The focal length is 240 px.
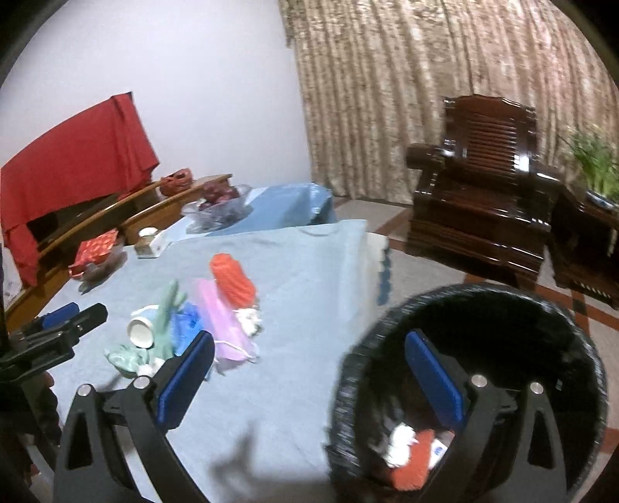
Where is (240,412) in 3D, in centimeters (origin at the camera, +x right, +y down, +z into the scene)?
(-7.4, 15.9, 21.1)

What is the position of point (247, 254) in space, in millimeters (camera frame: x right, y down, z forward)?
(-140, -22, 516)

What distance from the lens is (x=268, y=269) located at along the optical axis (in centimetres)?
44.9

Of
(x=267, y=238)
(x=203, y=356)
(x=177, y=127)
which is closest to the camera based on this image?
(x=203, y=356)

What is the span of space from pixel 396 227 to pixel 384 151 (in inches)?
32.09

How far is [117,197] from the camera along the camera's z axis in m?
1.045

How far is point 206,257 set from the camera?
1.818ft

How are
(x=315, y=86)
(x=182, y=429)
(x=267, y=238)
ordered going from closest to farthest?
(x=182, y=429), (x=267, y=238), (x=315, y=86)

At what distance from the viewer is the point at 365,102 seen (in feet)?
5.817

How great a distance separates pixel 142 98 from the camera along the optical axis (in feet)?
3.636

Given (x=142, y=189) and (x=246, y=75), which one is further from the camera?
(x=246, y=75)

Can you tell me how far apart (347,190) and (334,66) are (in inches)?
53.45

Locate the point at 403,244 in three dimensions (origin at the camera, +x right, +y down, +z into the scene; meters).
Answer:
(0.597, -0.125, 1.442)

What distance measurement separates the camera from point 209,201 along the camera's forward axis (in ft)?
2.423

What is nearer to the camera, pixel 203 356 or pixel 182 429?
pixel 203 356

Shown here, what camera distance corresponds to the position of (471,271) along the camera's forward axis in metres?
1.077

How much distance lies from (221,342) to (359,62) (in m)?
2.402

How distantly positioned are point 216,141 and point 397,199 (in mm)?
1720

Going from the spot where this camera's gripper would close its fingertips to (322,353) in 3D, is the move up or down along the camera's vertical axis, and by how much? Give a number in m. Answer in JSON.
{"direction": "down", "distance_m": 0.065}

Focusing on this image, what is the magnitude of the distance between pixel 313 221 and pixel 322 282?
25.73 inches

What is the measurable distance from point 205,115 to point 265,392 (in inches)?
82.10

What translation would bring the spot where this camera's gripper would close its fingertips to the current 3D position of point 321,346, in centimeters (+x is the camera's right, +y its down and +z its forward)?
(1.3, 6.1, 14.0)

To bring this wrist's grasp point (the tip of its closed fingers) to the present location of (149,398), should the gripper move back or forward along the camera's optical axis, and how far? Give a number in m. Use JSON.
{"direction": "back", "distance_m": 0.073}

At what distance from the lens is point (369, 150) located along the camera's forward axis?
6.635 ft

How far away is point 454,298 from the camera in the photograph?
268mm

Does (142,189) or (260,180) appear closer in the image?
(142,189)

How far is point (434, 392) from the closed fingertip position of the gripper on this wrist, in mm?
75
